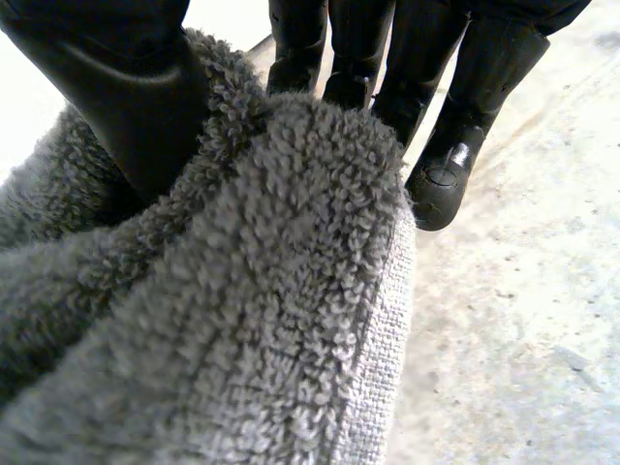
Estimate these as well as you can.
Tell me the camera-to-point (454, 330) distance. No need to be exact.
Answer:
59 centimetres
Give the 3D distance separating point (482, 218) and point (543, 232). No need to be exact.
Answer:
9 centimetres
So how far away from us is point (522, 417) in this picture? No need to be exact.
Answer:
53 centimetres
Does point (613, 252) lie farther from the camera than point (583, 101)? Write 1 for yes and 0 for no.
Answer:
0
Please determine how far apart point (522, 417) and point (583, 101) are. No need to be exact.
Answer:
54 centimetres
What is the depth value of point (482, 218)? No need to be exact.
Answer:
64 centimetres
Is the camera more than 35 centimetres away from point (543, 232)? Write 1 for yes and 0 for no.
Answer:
1
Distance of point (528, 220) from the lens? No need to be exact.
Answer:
62 centimetres
